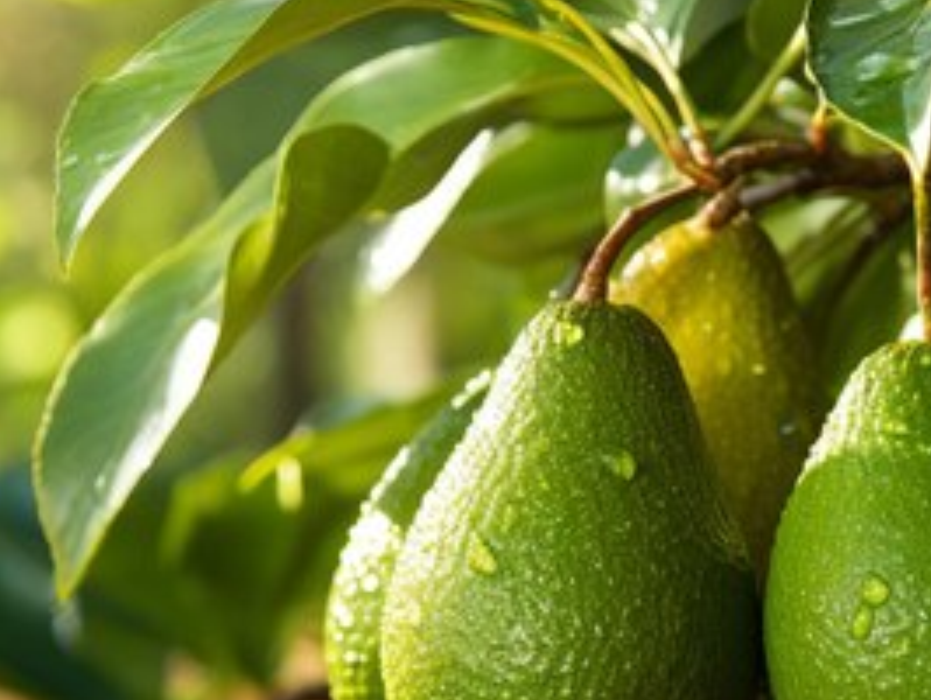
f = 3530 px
Relative to the camera, point (747, 260) sits at a depth of 699mm.
The distance of the twig at (621, 236) from point (747, 260) is about 38mm.
Seen from the camera, the twig at (621, 236) lies at a depth of 671mm.
